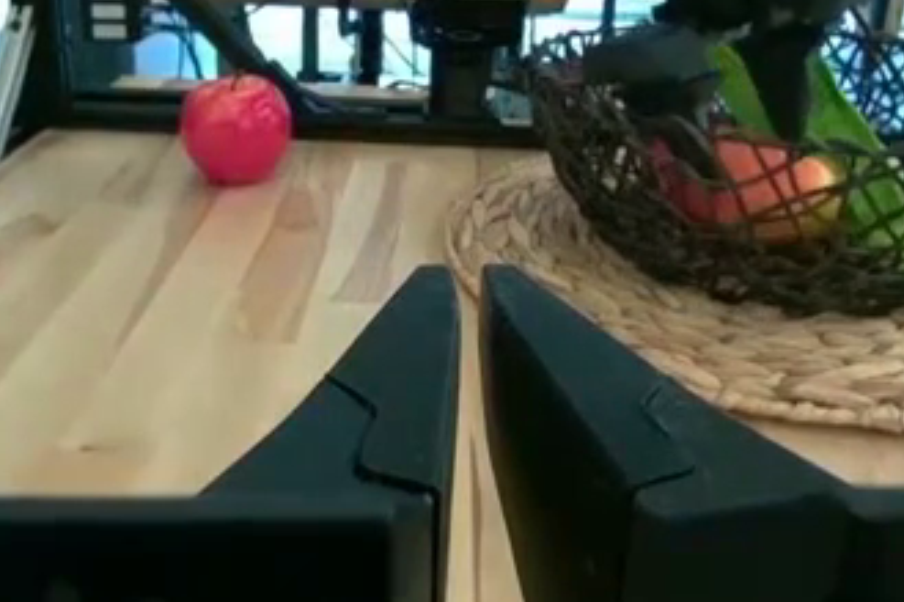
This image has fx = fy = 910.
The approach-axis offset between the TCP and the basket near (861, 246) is 288 mm.
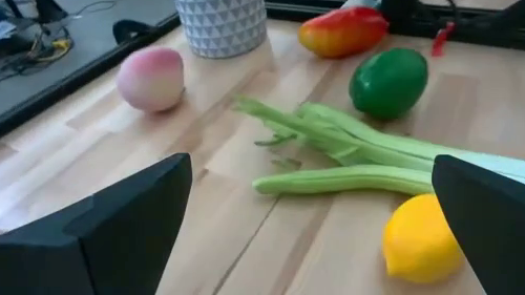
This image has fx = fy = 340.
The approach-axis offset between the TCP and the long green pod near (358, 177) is 152 mm.
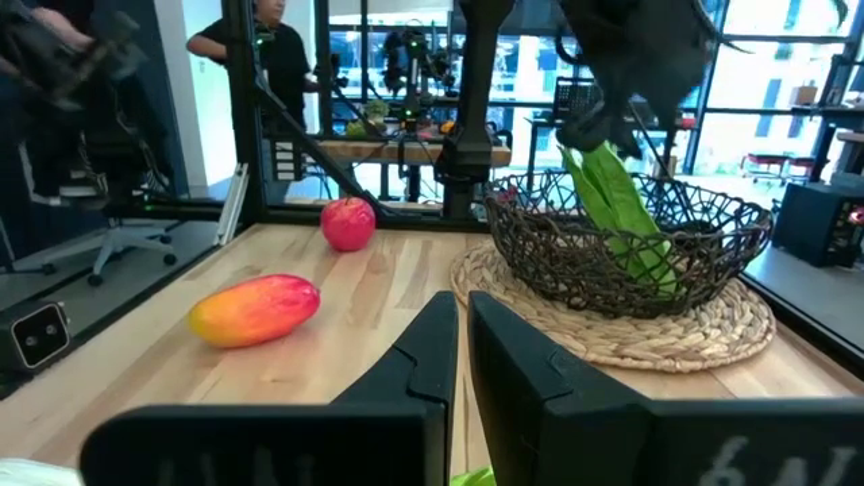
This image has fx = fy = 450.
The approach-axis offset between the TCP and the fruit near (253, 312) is 252 mm.
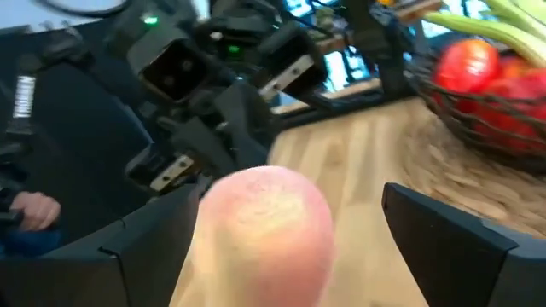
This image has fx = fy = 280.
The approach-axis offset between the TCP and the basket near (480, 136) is 187 mm.
